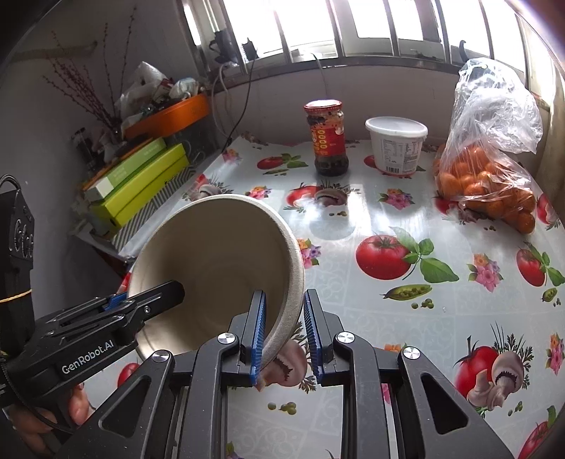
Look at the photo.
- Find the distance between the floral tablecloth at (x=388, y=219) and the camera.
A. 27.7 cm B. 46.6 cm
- A.
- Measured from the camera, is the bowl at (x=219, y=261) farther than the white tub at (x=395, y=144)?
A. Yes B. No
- B.
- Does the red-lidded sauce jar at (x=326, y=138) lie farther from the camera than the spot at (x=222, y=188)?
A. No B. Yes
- A.
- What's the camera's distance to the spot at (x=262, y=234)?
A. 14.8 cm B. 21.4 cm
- A.
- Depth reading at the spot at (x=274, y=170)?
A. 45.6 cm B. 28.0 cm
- A.
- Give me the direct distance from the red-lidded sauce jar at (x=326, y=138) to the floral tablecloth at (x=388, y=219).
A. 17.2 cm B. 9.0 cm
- A.
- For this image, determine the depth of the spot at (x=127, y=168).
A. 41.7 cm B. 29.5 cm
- A.
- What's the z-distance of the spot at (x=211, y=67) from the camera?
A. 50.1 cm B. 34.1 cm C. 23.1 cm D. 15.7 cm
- A.
